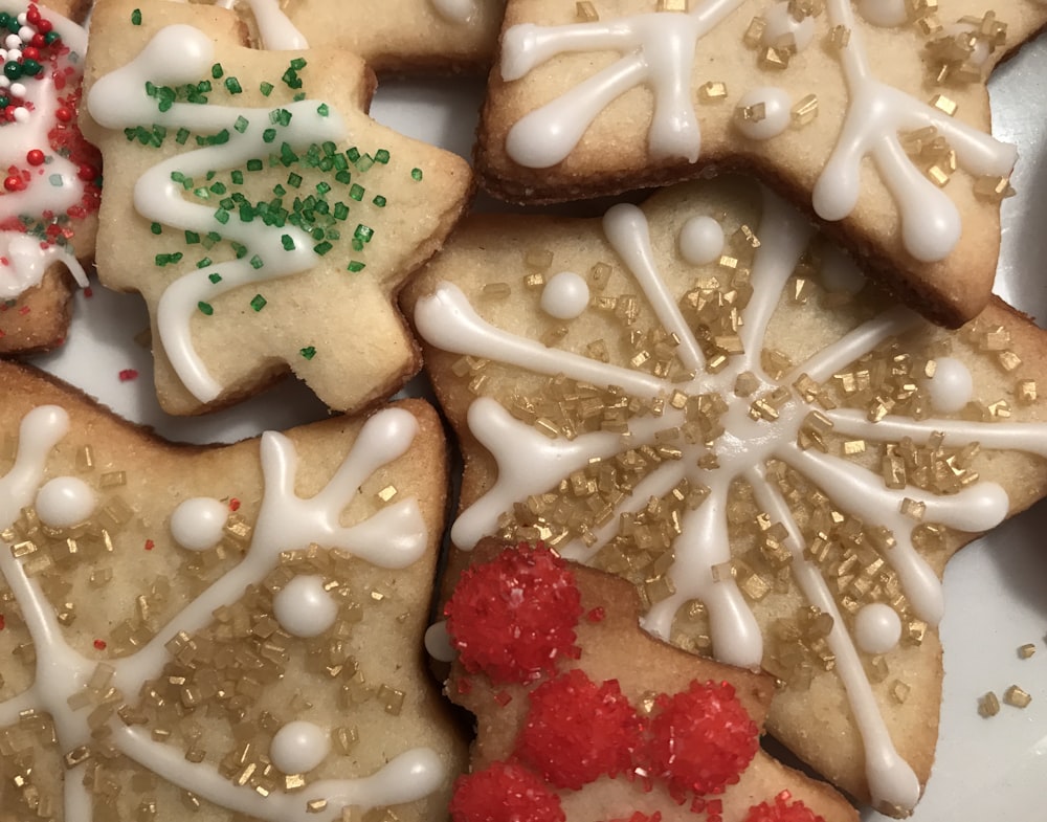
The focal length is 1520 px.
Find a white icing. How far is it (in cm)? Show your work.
Location: (194, 217)
Edges: (181, 25), (219, 393)
Size in the image = √((219 - 181)² + (393 - 25)²) = 370 px
Real size ≈ 4.7 cm
Depth = focal length × real size / size in the image = 1520 × 4.7 / 370 = 19.3 cm
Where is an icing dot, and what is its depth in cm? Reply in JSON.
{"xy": [305, 606], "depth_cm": 19.2}
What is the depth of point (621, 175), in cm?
19.3
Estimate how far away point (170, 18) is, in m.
0.193
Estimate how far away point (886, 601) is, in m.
0.200
